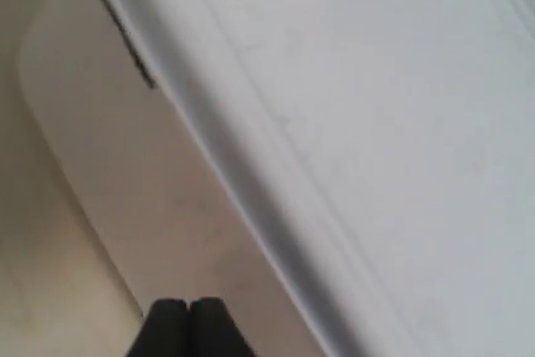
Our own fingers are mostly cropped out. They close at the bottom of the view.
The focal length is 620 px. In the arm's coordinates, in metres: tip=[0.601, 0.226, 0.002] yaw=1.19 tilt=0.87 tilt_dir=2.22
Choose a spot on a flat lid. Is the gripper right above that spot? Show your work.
Flat lid: pixel (347, 83)
Going straight down, the gripper lands at: (117, 355)
Error right in the image ≈ 0.019 m
Error up in the image ≈ 0.051 m
Image right, in the arm's axes = (cos(yaw), sin(yaw)) = (cos(1.19), sin(1.19)) = (0.372, 0.928)
Image up, in the arm's axes = (-sin(yaw), cos(yaw)) = (-0.928, 0.372)
Move = error right × image right + error up × image up = 0.019 × (0.372, 0.928) + 0.051 × (-0.928, 0.372) = (-0.040, 0.037) m
New position = tip + move = (0.601, 0.226) + (-0.040, 0.037) = (0.561, 0.263) m
Length of the move = √((-0.040)² + 0.037²) = 0.054 m
Lined up (within 0.02 m)? 0.054 ≥ 0.02, so no
